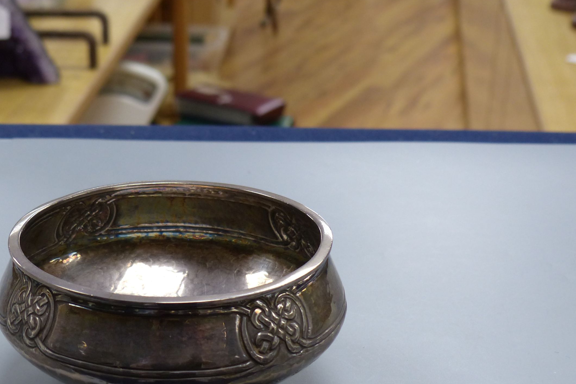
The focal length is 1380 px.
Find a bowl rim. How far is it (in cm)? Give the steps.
Pixel: (171, 302)
Edges: (12, 258), (327, 253)
Apparent span = √((327 − 12)² + (258 − 253)²) = 315 px
Physical span ≈ 20.1 cm
Depth = focal length × physical span / apparent span = 1380 × 20.1 / 315 = 88.1 cm
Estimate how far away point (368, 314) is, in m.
1.035
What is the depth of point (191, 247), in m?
1.015
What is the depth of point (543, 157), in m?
1.271
